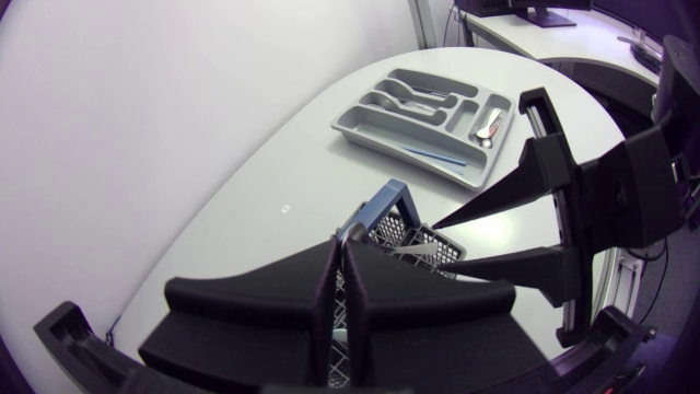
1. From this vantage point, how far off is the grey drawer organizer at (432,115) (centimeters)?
about 51.6 cm
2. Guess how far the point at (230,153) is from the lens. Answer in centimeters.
about 67.8 cm
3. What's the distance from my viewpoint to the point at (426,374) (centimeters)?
about 2.7 cm
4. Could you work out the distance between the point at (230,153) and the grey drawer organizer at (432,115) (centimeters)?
about 55.8 cm
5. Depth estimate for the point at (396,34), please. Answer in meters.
about 1.017 m
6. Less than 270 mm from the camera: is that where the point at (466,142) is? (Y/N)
N
